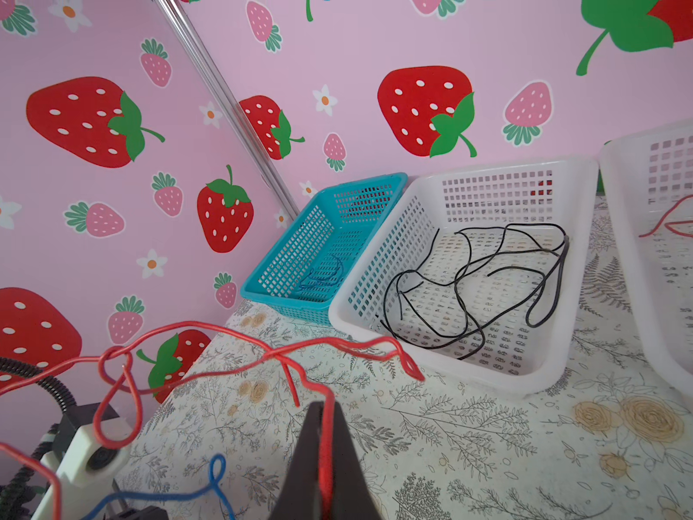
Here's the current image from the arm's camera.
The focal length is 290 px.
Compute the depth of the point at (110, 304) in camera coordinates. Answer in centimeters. The depth is 57.8 cm.
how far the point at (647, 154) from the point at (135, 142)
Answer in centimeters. My estimate is 88.5 cm.
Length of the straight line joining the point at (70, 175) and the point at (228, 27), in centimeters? Best guess: 44.9 cm.
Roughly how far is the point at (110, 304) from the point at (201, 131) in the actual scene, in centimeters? Roughly 44.1 cm in a straight line.
